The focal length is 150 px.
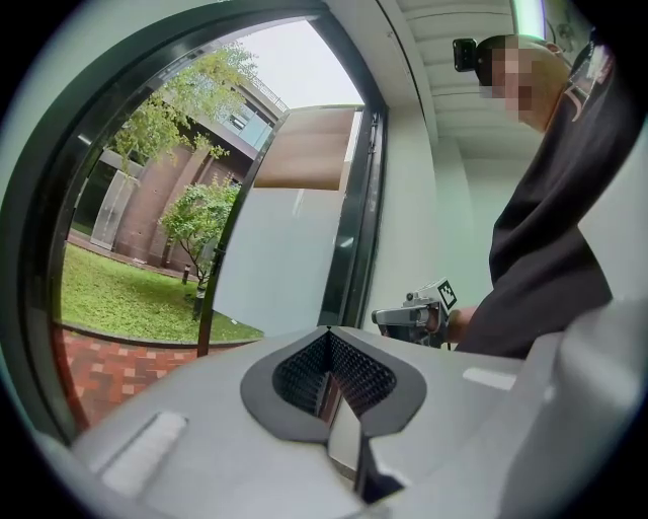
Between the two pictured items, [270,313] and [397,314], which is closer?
[397,314]

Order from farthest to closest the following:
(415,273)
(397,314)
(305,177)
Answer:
(305,177)
(415,273)
(397,314)

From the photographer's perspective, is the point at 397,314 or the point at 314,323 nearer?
the point at 397,314

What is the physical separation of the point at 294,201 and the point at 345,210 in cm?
29.6

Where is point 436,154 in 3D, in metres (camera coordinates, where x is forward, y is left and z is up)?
(1.088, -1.049, 0.974)

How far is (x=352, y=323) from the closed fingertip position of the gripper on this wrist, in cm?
56.7

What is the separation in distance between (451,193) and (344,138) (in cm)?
93.6

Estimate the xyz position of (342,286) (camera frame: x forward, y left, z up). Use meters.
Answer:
(0.666, -0.076, -0.126)

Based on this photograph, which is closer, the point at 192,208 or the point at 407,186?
the point at 407,186

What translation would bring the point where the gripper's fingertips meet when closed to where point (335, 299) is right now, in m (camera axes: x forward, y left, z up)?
(0.548, -0.037, -0.131)

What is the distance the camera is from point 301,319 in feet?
2.203

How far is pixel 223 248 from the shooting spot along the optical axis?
0.827 meters

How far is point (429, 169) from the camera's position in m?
0.647

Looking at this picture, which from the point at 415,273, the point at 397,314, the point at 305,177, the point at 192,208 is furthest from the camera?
the point at 192,208

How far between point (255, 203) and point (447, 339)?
3.436 ft

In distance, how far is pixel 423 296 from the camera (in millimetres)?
274

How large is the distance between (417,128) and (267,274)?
51.07 inches

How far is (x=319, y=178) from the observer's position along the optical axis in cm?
82.0

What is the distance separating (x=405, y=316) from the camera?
24.0 cm

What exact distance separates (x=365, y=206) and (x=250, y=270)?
69.3 cm

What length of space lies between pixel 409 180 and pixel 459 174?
0.824 metres

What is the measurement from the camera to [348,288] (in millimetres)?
663

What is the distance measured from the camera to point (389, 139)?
0.814 metres

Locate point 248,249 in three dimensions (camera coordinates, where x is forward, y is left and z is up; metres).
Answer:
(0.806, 0.432, 0.045)

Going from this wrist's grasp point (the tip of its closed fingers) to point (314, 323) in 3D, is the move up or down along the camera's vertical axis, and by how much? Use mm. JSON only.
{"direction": "down", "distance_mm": 244}

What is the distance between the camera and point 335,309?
64.6 centimetres

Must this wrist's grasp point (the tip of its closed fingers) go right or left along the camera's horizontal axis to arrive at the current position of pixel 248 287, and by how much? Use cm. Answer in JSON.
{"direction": "left", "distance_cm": 41.8}
